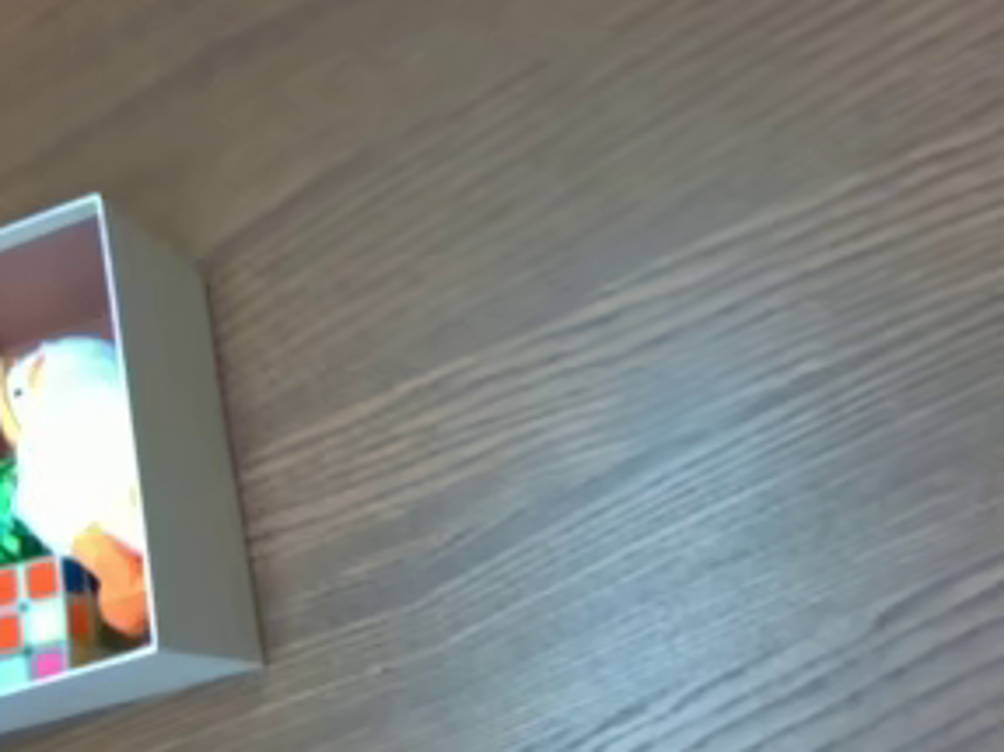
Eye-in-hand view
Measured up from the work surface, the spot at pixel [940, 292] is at 0 cm.
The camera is 45 cm above the work surface.
